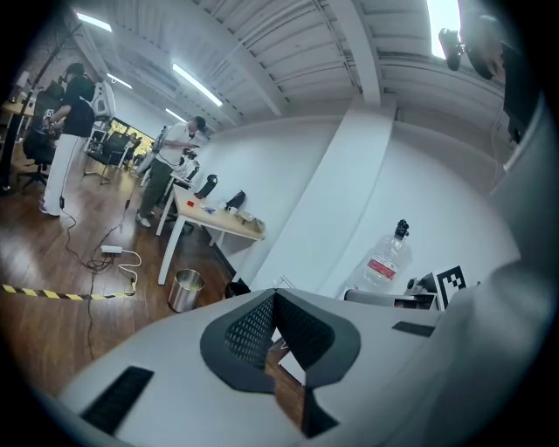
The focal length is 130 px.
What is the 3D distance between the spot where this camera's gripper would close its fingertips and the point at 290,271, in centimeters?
102.7

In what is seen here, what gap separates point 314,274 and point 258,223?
0.874 metres

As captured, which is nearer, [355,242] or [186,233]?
[355,242]

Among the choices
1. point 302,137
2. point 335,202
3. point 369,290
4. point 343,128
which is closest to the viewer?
point 369,290

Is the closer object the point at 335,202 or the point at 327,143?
the point at 335,202

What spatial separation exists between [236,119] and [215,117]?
53.63 inches

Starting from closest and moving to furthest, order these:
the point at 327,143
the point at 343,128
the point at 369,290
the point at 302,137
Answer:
the point at 369,290 → the point at 343,128 → the point at 327,143 → the point at 302,137

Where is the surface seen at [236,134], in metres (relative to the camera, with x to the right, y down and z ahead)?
(-1.114, -2.365, 3.215)

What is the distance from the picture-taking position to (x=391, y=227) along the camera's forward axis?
0.914 meters

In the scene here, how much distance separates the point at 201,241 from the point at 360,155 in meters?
2.563

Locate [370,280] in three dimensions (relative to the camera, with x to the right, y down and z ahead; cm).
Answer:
(64.7, 41.9, 74.7)

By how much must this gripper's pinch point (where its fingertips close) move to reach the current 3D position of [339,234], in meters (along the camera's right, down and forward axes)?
(0.465, 0.057, 0.825)

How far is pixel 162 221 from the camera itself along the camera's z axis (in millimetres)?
1480

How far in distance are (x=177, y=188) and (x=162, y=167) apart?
0.512 meters

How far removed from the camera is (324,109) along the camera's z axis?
1607 millimetres

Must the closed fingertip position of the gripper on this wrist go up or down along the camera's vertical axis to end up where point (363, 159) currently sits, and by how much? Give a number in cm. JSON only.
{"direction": "up", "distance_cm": 58.5}

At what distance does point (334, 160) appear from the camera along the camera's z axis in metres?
1.129

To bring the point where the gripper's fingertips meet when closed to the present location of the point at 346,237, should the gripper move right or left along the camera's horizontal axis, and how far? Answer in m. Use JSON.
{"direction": "right", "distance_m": 0.505}

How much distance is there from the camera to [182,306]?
79.2 cm

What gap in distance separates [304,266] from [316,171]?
2.899 feet

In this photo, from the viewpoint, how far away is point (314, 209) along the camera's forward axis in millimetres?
1110

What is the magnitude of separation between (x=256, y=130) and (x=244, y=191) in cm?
162.5

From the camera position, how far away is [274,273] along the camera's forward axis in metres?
1.130

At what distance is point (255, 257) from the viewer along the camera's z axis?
5.318ft

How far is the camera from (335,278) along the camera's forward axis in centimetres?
105.0

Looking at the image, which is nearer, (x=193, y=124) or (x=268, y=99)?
(x=193, y=124)

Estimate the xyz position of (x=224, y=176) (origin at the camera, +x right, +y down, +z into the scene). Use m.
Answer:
(-1.136, -0.952, 2.729)
